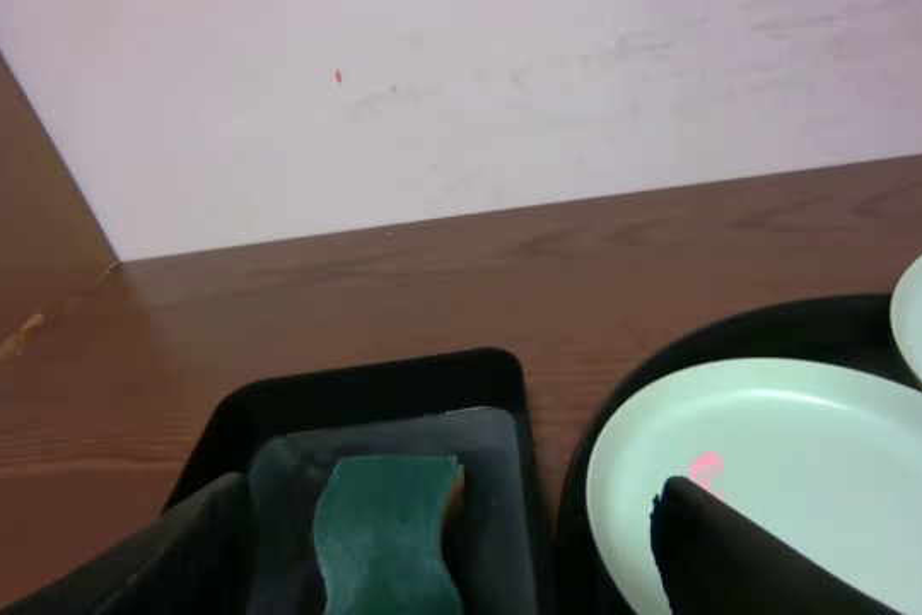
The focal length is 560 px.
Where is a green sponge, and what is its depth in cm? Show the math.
Pixel: (388, 494)
Edges: (313, 535), (439, 535)
Size in pixels = 439 − 313 = 126 px
Actual size ≈ 6.0 cm
Depth = focal length × actual size ÷ size in pixels = 560 × 6.0 ÷ 126 = 26.7 cm
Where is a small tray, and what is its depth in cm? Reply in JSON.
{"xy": [832, 330], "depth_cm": 33.4}
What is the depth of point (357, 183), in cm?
59.9
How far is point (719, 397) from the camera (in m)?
0.303
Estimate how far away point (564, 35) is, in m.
0.503
